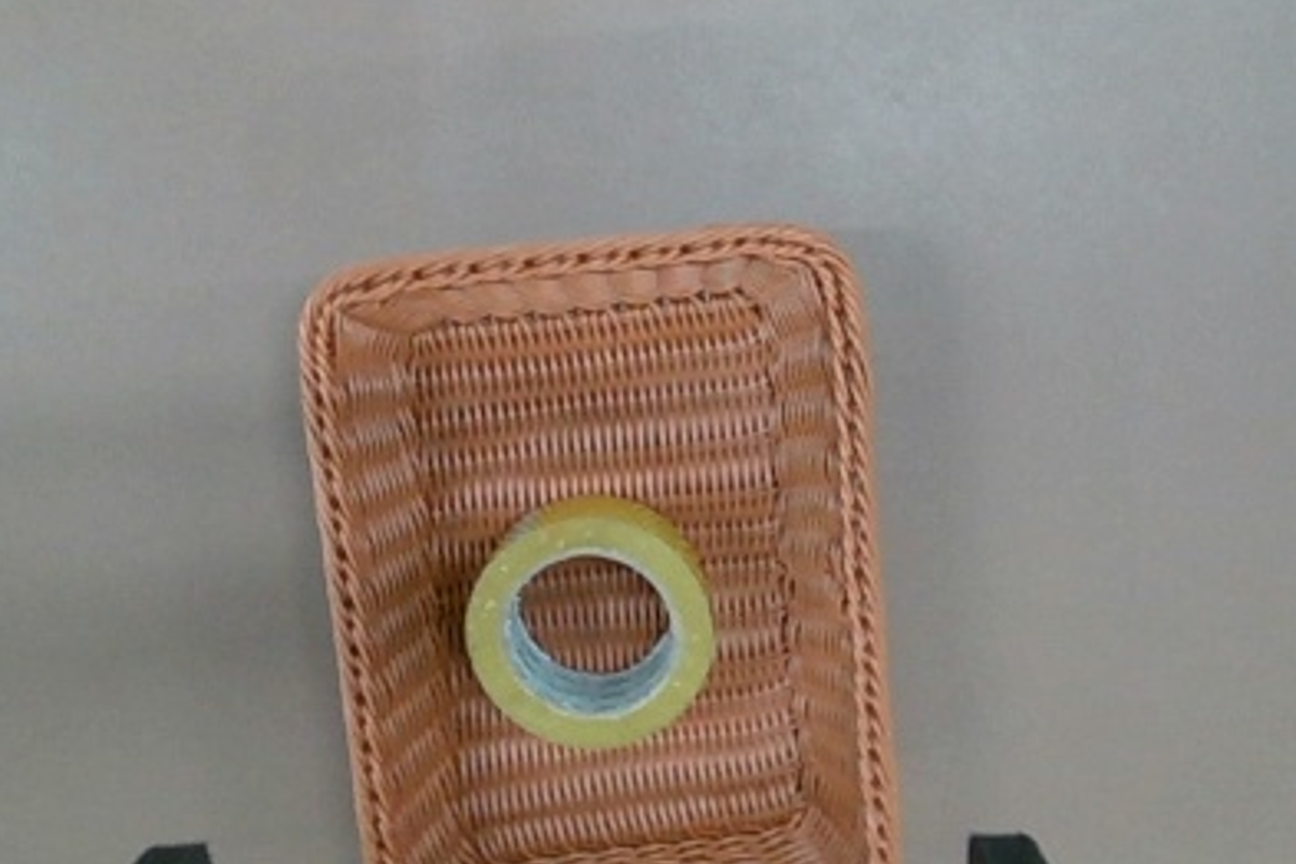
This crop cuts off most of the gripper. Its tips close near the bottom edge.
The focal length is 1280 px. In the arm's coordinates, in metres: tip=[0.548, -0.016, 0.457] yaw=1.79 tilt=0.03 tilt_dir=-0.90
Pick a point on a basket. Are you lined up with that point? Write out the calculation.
Basket: at (680, 374)
Where the gripper would land: (673, 400)
Offset right in the picture ≈ 0.004 m
Offset up in the picture ≈ 0.012 m
Picture right, in the arm's axes = (cos(yaw), sin(yaw)) = (cos(1.79), sin(1.79)) = (-0.217, 0.976)
Picture up, in the arm's axes = (-sin(yaw), cos(yaw)) = (-0.976, -0.217)
Move = offset right × picture right + offset up × picture up = 0.004 × (-0.217, 0.976) + 0.012 × (-0.976, -0.217) = (-0.013, 0.001) m
Target = tip + move = (0.548, -0.016) + (-0.013, 0.001) = (0.535, -0.015) m
Distance to move = √((-0.013)² + 0.001²) = 0.013 m
Lined up (within 0.02 m)? 0.013 < 0.02, so yes
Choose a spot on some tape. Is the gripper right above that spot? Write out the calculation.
Tape: at (578, 707)
Where the gripper would land: (673, 400)
Offset right in the picture ≈ -0.046 m
Offset up in the picture ≈ -0.140 m
Picture right, in the arm's axes = (cos(yaw), sin(yaw)) = (cos(1.79), sin(1.79)) = (-0.217, 0.976)
Picture up, in the arm's axes = (-sin(yaw), cos(yaw)) = (-0.976, -0.217)
Move = offset right × picture right + offset up × picture up = -0.046 × (-0.217, 0.976) + (-0.140) × (-0.976, -0.217) = (0.147, -0.015) m
Target = tip + move = (0.548, -0.016) + (0.147, -0.015) = (0.695, -0.031) m
Distance to move = √(0.147² + (-0.015)²) = 0.148 m
Lined up (within 0.02 m)? 0.148 ≥ 0.02, so no
